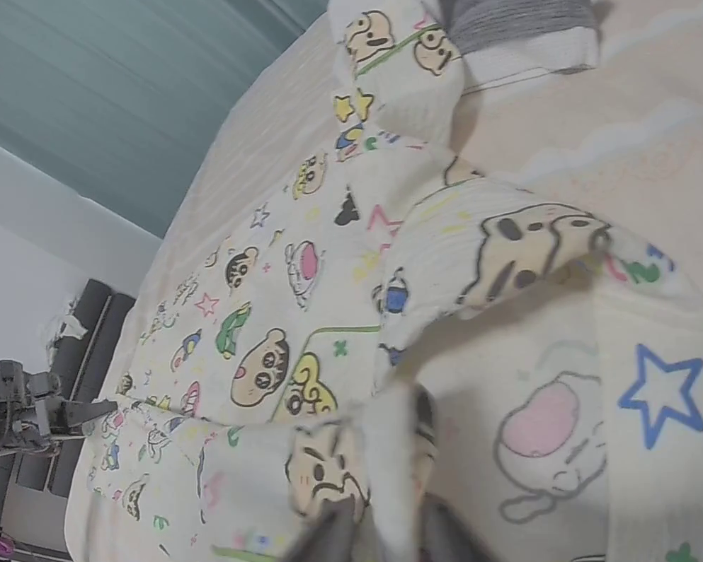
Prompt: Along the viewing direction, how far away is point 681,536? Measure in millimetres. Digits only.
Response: 54

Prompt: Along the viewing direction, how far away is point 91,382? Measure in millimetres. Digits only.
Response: 1707

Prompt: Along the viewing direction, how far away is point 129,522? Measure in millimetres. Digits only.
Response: 281

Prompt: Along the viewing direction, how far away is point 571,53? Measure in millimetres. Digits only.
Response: 155

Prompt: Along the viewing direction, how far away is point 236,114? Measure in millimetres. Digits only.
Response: 1087

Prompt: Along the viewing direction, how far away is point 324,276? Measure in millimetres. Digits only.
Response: 217

